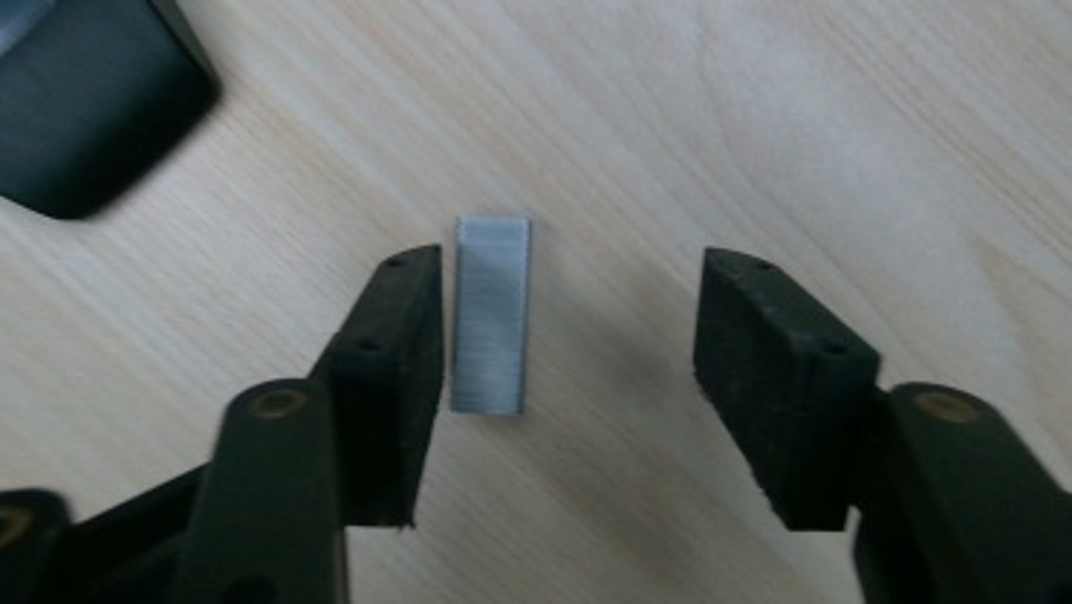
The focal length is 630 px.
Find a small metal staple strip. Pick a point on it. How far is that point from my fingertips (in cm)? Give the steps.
Where the fingertips would meet: pixel (565, 305), depth ≈ 11.2 cm
Small metal staple strip: pixel (492, 235), depth ≈ 9.6 cm
Forward = object depth − fingertip depth = 9.6 − 11.2 = -1.6 cm
Right of the fingertips ≈ -1.2 cm
Down from the fingertips ≈ -1.2 cm
Straight-line distance = √(forward² + right² + down²) = √((-1.6)² + (-1.2)² + (-1.2)²) = 2.3 cm
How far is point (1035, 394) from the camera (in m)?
0.116
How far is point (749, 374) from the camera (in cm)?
7.7
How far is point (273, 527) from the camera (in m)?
0.049
